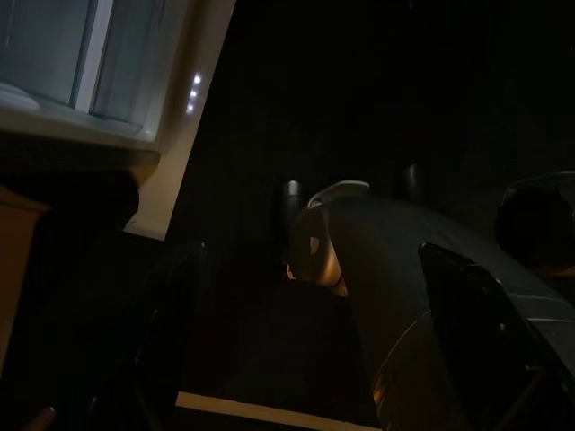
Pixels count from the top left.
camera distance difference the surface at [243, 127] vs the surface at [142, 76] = 8.0 inches
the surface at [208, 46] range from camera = 22.6 inches
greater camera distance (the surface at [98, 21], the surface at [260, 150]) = the surface at [260, 150]
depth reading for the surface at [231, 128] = 24.1 inches
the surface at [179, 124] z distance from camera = 23.7 inches
